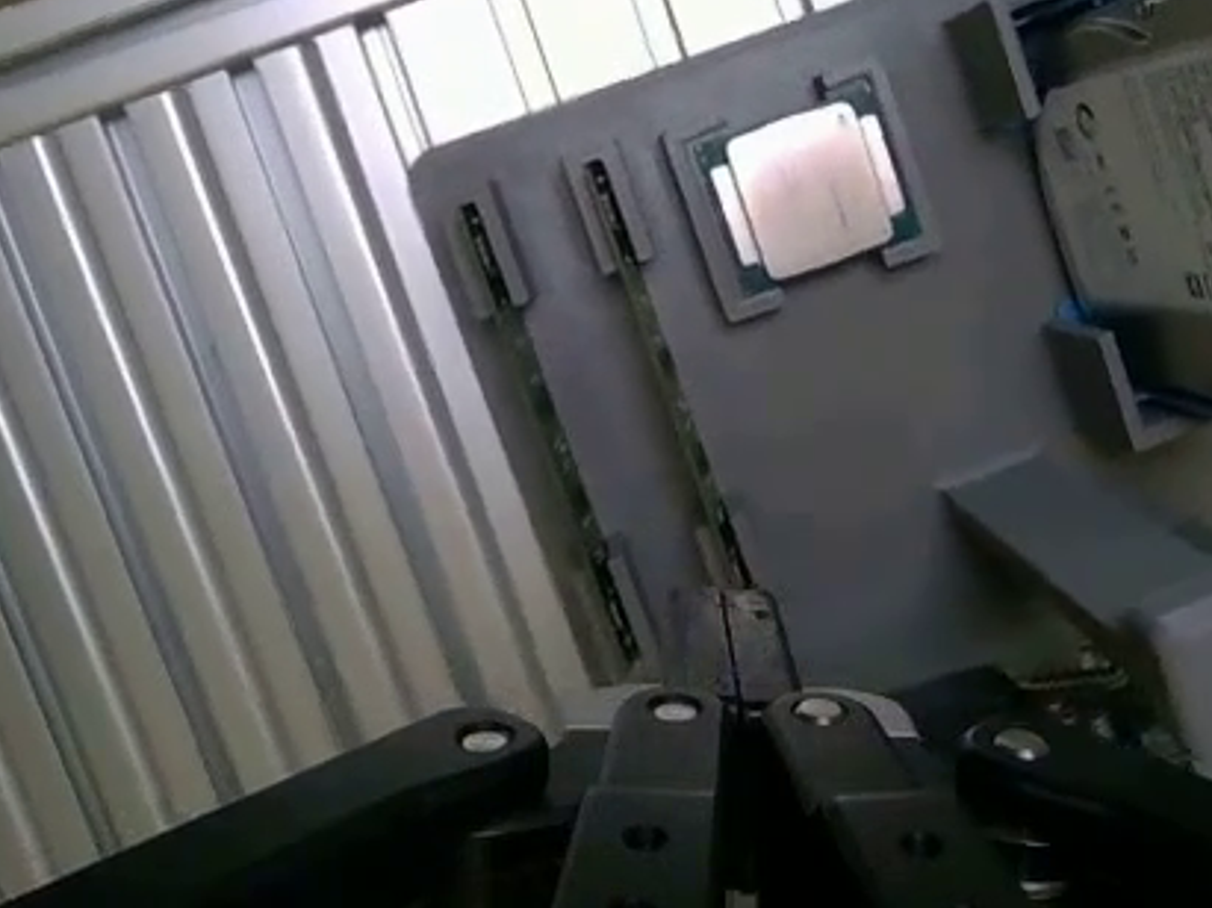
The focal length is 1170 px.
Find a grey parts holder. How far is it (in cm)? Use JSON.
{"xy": [850, 387], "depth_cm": 33.9}
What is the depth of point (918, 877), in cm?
7.8
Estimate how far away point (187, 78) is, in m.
0.339
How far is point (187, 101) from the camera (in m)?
0.339
